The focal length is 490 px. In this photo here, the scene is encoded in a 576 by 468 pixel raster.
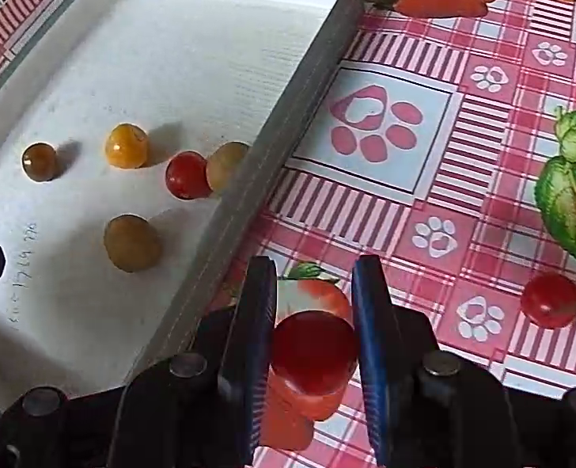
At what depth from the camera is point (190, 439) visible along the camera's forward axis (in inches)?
2.79

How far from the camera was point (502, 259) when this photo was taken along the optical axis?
7.40 inches

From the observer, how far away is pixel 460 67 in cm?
23.3

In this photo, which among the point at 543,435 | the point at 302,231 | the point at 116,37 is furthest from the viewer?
the point at 116,37

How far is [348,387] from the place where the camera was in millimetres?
184

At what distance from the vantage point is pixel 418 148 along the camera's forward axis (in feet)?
0.72

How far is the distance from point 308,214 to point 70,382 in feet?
0.46

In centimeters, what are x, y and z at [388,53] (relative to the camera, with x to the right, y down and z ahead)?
(5.4, -9.6, 24.5)

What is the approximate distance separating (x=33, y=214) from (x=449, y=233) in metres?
0.22

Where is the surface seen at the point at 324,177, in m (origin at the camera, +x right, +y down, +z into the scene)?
(0.017, -0.026, 0.225)

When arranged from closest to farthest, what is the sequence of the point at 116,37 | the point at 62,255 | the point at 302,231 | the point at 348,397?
the point at 348,397 → the point at 302,231 → the point at 62,255 → the point at 116,37

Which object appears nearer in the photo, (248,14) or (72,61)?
(248,14)

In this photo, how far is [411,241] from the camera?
20.2 cm

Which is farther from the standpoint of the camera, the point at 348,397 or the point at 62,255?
the point at 62,255

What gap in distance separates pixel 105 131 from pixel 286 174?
0.12m

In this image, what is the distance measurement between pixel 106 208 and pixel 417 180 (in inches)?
6.19

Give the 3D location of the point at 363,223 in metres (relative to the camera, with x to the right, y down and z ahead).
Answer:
(0.033, -0.004, 0.212)

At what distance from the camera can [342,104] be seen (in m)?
0.24

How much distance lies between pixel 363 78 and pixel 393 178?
2.45 inches

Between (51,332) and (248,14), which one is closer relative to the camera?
(51,332)

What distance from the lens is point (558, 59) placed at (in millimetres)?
218

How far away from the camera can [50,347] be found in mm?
218
